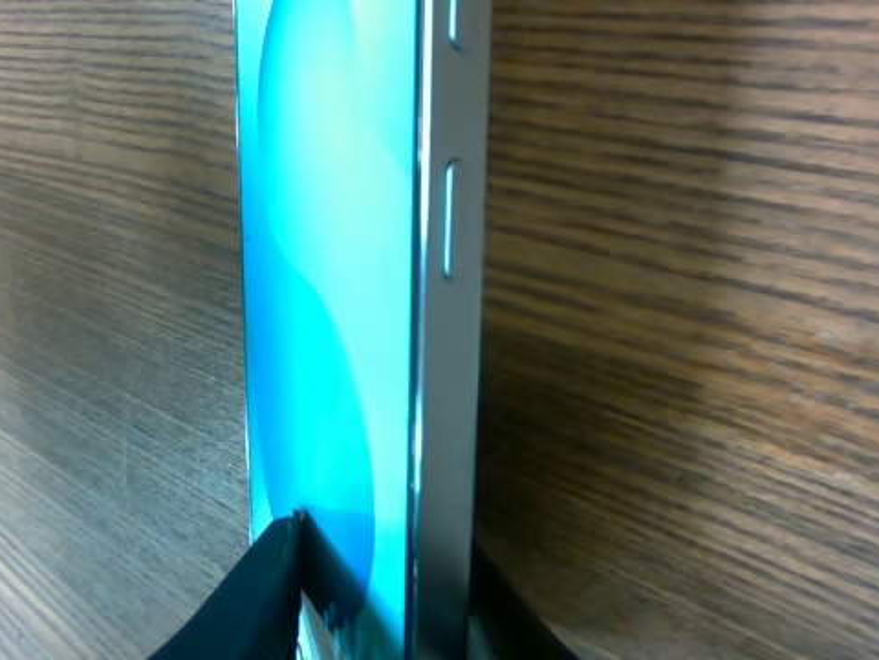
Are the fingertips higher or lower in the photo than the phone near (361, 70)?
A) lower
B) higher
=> A
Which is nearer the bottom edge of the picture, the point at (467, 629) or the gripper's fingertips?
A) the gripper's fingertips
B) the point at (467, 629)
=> B
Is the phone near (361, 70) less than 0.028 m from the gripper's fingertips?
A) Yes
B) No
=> B
